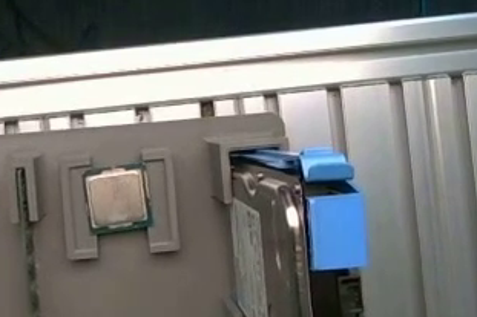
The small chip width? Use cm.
A gripper closing on the small chip needs an opening of about 3.3 cm.

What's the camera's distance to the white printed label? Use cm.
The white printed label has a depth from the camera of 29.8 cm.

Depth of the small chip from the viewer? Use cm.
The estimated depth of the small chip from the camera is 34.8 cm.

